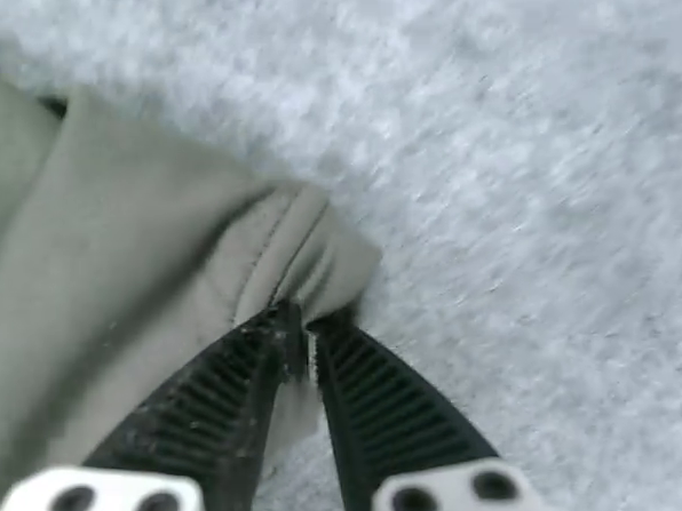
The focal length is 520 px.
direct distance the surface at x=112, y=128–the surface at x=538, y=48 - 10.4 centimeters
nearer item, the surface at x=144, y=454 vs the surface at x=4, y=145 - the surface at x=144, y=454
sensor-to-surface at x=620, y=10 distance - 13.0 centimeters
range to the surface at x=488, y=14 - 12.5 centimeters
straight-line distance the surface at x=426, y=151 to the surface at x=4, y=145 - 9.8 centimeters
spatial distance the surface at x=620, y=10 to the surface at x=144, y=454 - 14.5 centimeters
